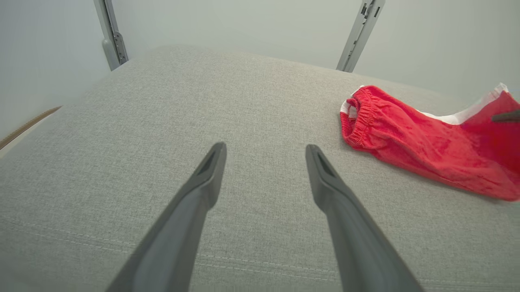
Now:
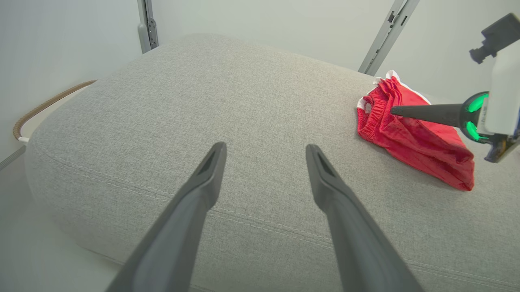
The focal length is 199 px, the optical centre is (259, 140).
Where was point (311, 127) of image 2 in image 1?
[291, 143]
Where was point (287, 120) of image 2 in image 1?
[264, 138]
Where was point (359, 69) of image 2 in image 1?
[338, 65]
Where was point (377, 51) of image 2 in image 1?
[354, 42]
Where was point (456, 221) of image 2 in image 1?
[453, 227]
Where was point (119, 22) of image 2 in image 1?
[80, 41]
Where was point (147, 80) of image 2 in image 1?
[105, 109]
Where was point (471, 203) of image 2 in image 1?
[466, 204]
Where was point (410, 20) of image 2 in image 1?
[382, 11]
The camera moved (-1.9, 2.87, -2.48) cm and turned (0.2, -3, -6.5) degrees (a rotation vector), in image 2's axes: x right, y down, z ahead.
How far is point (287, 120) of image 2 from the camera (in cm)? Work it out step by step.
Same point in image 1: (264, 138)
Lens distortion: small
Without the rotation = (264, 138) rotated by (-0.2, 3, 6.5) degrees = (275, 140)
Shift in y = 140 - 120 = 20 px
Pixels from centre = 140 - 140 = 0 px
Depth = (focal length × move down - pixels from centre × move ahead) / shift = (199 × 2.87 - 0 × (-2.48)) / 20 = (571.13 - 0) / 20 = 571.13 / 20 = 28.6 cm
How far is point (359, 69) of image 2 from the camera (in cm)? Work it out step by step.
Same point in image 1: (338, 65)
Lens distortion: small
Without the rotation = (338, 65) rotated by (-0.2, 3, 6.5) degrees = (358, 74)
Shift in y = 74 - 69 = 5 px, too small to triangulate
Depth by eye ≈ 86.5 cm
